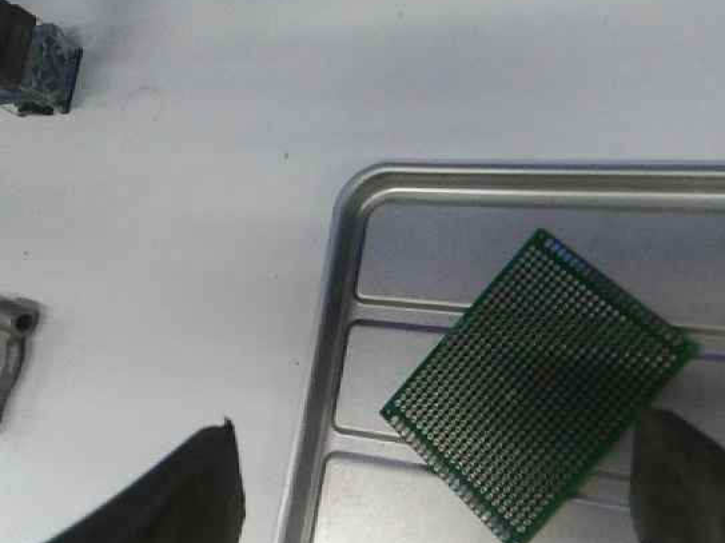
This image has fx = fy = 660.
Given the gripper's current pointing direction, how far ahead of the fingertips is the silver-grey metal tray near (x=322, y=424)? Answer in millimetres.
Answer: 93 mm
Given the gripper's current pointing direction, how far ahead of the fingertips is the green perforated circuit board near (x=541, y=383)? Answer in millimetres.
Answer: 83 mm
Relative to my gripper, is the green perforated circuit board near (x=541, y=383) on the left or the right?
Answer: right
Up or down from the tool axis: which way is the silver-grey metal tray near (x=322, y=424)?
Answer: down
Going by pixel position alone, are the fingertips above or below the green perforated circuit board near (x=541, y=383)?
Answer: below
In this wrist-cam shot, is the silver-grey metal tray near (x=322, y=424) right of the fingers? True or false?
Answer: false
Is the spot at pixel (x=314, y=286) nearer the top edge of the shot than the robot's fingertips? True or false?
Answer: true
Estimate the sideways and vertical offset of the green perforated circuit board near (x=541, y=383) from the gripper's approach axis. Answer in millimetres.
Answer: 33 mm to the right / 28 mm down
